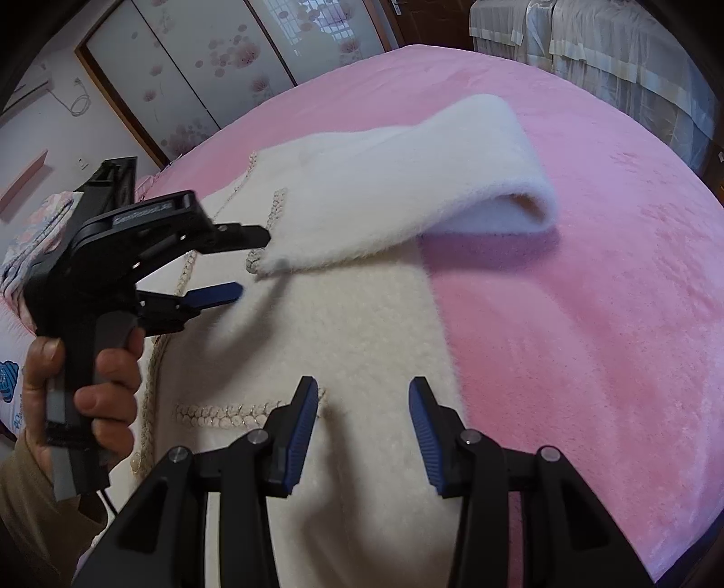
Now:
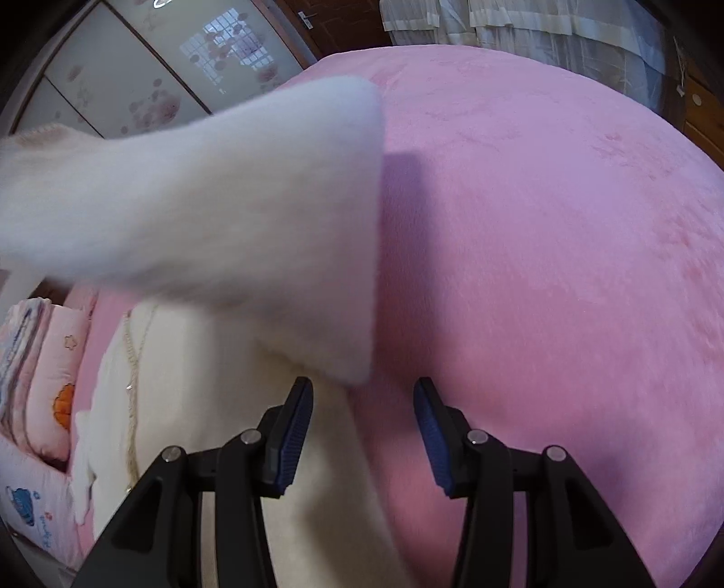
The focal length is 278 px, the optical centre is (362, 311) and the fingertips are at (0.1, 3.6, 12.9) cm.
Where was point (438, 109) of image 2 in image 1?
[506, 108]
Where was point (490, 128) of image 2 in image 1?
[540, 127]
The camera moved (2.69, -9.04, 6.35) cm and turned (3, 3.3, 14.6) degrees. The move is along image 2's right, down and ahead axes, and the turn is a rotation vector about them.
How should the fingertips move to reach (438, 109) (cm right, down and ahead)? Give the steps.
Match in image 1: (506, 108)
Lens distortion: too large to triangulate
Depth ≈ 21.1 cm
Right of the camera ≈ 7.4 cm
Down from the camera ≈ -19.7 cm
Offset = (right, down, depth) − fingertips = (7.4, -19.7, 21.1) − (0.1, 3.6, 12.9) = (7.3, -23.3, 8.2) cm
Between the fingers? no
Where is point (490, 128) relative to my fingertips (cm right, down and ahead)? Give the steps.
Match in image 1: (540, 127)
Lens distortion: too large to triangulate
Depth ≈ 16.7 cm
Right of the camera ≈ 10.1 cm
Down from the camera ≈ -14.5 cm
Offset = (right, down, depth) − fingertips = (10.1, -14.5, 16.7) − (0.1, 3.6, 12.9) = (10.0, -18.1, 3.8) cm
Between the fingers? no
